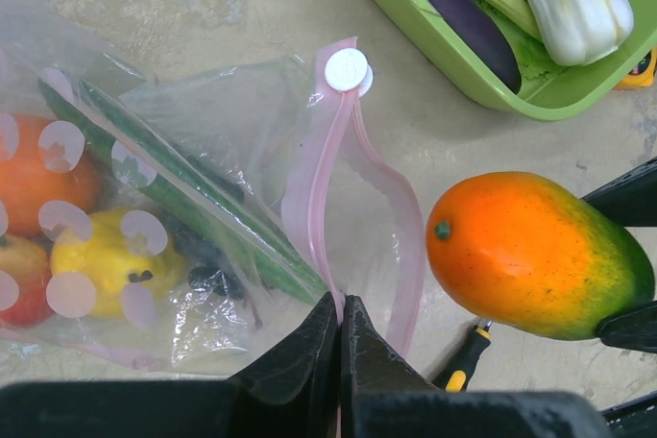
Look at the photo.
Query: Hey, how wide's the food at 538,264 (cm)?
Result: About 5.3 centimetres
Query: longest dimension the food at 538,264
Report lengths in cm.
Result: About 7.4 centimetres
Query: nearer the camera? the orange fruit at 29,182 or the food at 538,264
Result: The food
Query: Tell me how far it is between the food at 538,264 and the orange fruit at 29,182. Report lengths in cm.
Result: About 27.8 centimetres
